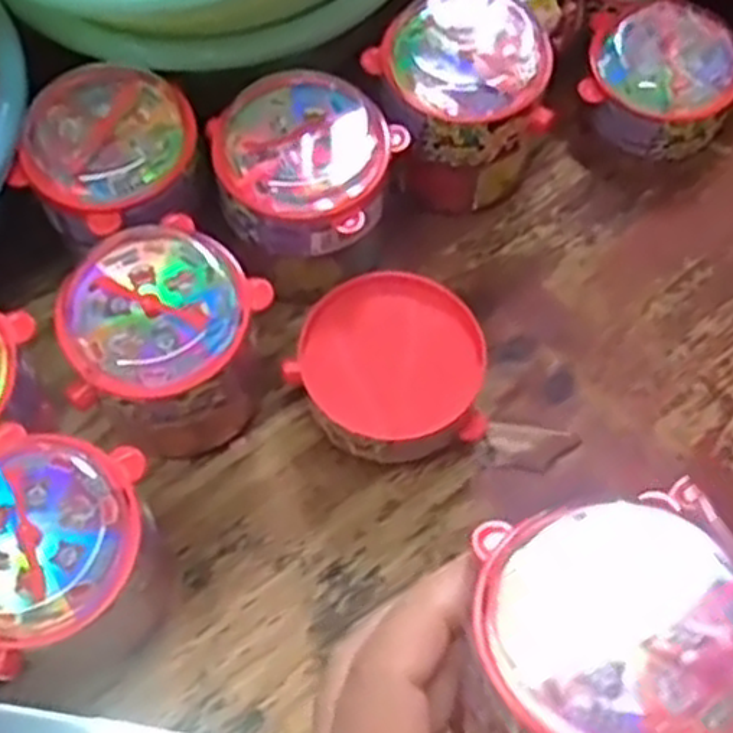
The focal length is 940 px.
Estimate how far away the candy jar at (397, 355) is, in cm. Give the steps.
Edge pixels: (281, 365), (487, 364)
True span ≈ 7.8 cm
Apparent span = sqrt((487 - 281)^2 + (365 - 364)^2) = 206 px
Distance = focal length * true span / apparent span = 940 * 7.8 / 206 = 35.6 cm
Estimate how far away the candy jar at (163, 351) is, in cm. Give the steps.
Edge pixels: (172, 214), (172, 459)
True span ≈ 9.0 cm
Apparent span = 459 - 214 = 245 px
Distance = focal length * true span / apparent span = 940 * 9.0 / 245 = 34.5 cm
